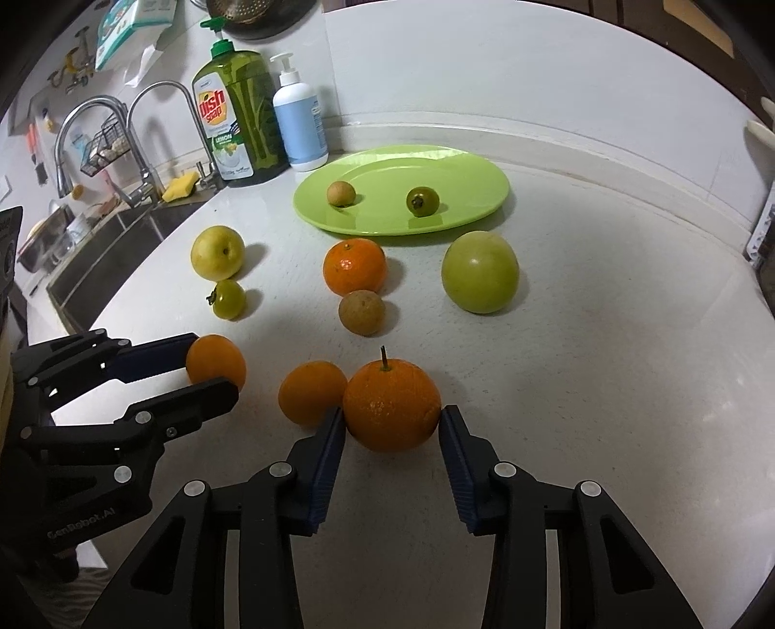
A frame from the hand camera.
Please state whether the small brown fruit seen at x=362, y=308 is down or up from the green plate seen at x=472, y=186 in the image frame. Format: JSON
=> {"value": "down"}
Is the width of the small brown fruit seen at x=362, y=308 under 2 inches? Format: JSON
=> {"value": true}
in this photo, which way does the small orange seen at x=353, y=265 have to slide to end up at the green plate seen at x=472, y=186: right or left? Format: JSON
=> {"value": "right"}
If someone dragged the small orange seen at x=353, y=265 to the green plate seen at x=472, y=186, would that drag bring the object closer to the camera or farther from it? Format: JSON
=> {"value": "farther"}
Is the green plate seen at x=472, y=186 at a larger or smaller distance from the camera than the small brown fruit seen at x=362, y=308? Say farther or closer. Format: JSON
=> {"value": "farther"}
